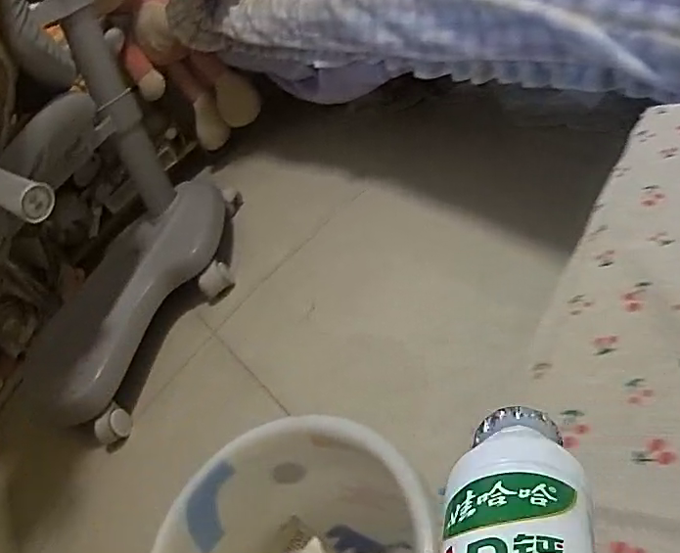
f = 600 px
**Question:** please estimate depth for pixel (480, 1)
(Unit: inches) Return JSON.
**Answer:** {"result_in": 24.5}

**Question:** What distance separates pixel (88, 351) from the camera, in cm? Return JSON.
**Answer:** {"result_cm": 106.9}

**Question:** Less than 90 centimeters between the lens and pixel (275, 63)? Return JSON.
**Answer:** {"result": false}

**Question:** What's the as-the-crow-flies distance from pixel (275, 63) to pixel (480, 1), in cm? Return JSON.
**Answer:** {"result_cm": 70.5}

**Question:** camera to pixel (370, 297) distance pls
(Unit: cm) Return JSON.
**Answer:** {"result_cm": 89.3}

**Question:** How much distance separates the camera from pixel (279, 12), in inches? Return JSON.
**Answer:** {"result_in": 41.9}

